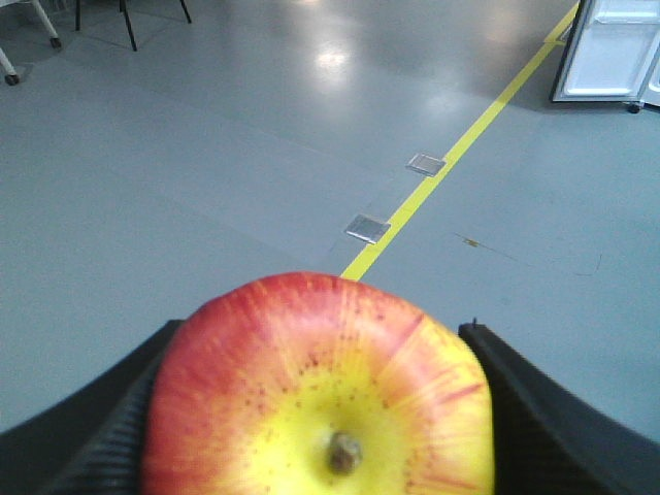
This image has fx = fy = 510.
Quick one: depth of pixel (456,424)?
Roughly 3.6 inches
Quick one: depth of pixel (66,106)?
Roughly 92.8 inches
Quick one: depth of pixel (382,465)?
Roughly 3.5 inches
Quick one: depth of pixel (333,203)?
Roughly 72.1 inches
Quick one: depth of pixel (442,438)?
Roughly 3.5 inches
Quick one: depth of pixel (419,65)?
Roughly 106.3 inches
